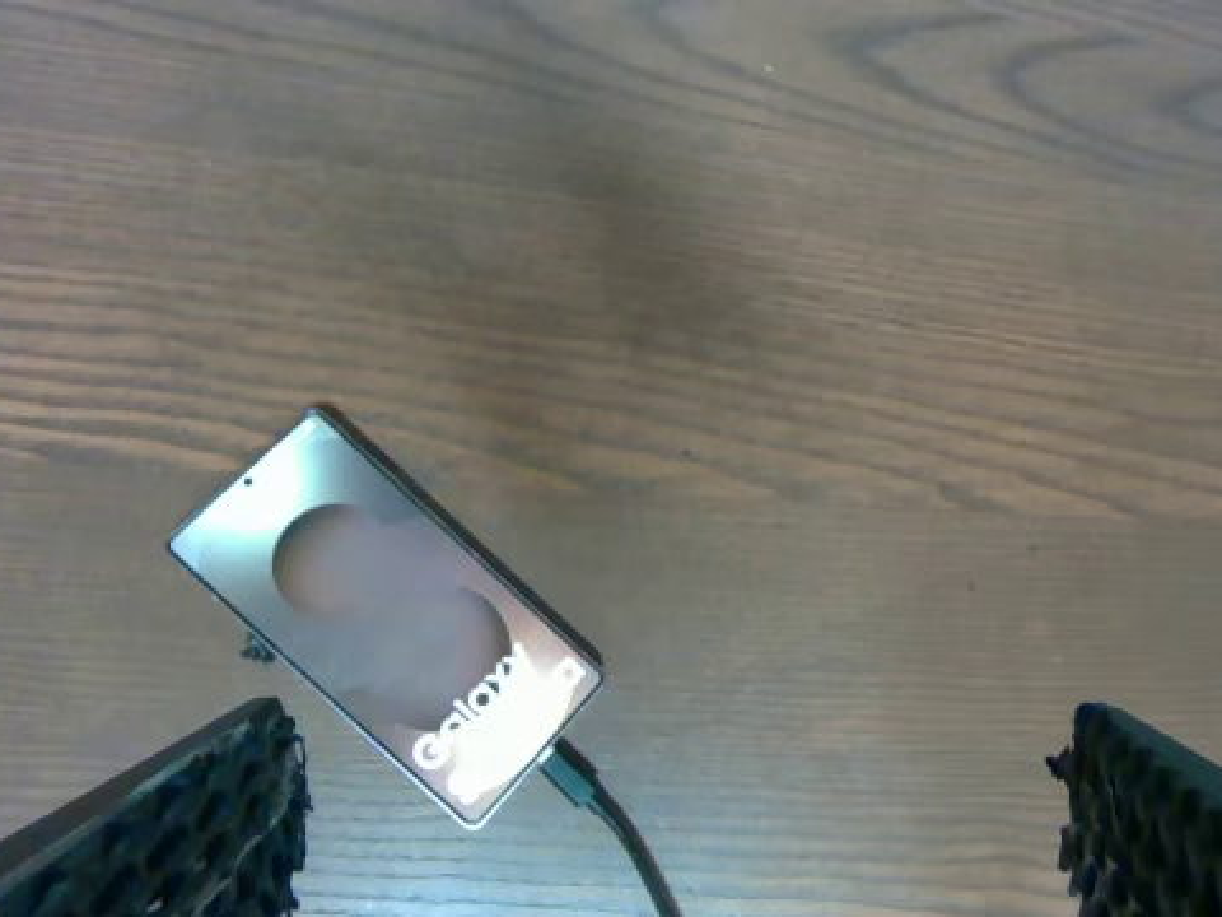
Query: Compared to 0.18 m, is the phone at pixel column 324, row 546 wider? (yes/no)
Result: no
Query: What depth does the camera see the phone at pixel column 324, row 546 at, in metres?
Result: about 0.329 m
